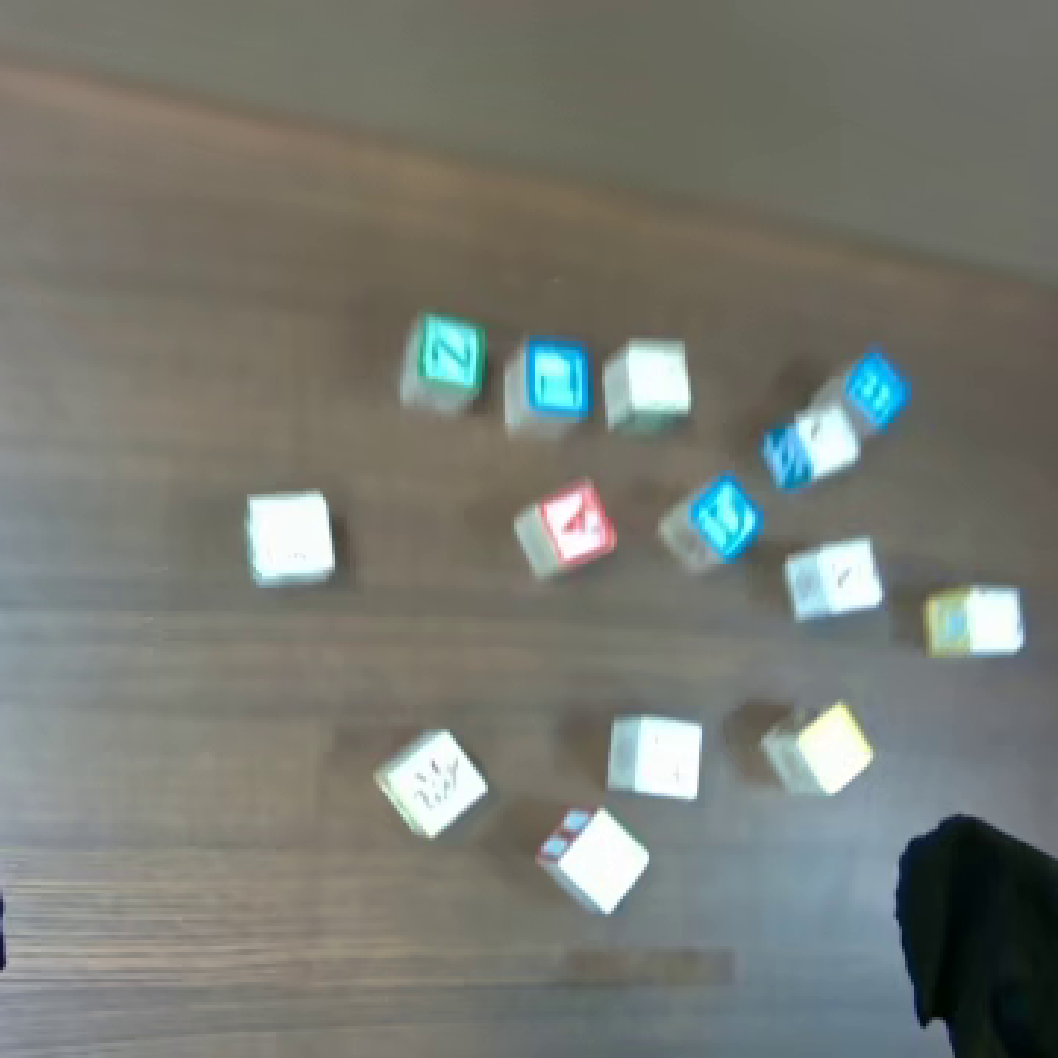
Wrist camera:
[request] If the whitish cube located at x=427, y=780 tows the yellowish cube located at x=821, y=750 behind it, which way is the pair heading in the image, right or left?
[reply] left
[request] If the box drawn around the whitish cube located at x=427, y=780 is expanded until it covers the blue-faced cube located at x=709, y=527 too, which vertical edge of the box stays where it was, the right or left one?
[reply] left
